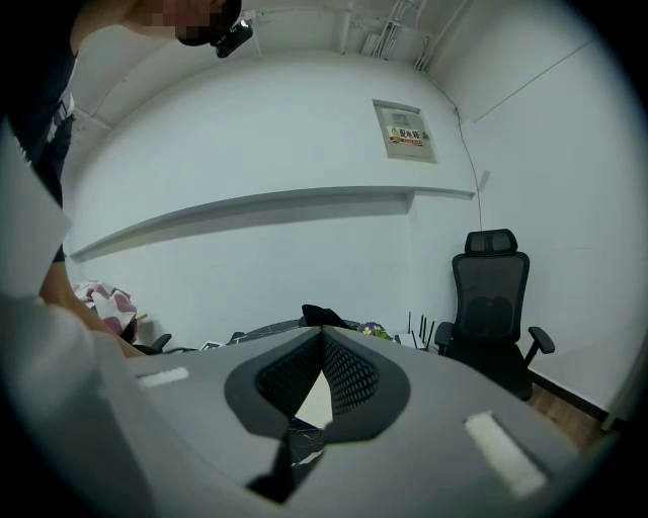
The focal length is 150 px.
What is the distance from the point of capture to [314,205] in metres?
0.950

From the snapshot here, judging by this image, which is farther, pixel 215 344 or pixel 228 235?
pixel 228 235

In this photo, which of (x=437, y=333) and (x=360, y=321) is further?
(x=360, y=321)

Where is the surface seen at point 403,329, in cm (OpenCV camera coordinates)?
(61.0, 57.7, 104.4)

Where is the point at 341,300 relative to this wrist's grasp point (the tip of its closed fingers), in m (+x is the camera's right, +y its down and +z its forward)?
(0.118, 0.252, 0.880)

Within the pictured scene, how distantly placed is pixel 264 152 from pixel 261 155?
0.026 m

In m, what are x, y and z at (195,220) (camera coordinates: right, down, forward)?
(-0.900, -0.245, 0.867)

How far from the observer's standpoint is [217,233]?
88.9 cm

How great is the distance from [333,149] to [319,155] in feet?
0.317

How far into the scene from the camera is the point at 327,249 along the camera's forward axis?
38.09 inches

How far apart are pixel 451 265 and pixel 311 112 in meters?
1.448

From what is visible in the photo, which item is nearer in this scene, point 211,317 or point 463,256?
point 463,256

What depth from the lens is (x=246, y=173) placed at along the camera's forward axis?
2.487 ft

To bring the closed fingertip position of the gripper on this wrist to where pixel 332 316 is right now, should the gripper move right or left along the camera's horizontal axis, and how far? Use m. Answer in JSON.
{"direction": "right", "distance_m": 0.043}

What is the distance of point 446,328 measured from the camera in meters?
0.656

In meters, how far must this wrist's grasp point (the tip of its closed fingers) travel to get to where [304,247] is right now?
0.860

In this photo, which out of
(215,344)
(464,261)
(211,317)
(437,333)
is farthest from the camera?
(211,317)

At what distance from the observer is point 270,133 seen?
758 millimetres

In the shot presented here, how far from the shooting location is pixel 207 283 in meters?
0.891

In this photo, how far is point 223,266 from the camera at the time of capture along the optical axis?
901 millimetres

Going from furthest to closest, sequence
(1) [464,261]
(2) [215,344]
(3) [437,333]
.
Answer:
(1) [464,261], (3) [437,333], (2) [215,344]

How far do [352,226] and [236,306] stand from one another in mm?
945

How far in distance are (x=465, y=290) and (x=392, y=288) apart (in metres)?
0.495

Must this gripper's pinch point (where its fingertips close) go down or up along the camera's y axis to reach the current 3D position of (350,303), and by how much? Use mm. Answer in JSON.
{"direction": "down", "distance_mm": 269}

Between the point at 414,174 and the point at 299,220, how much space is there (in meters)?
0.814

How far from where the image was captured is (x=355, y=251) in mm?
986

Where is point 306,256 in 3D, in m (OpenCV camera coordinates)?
(-0.117, 0.008, 0.955)
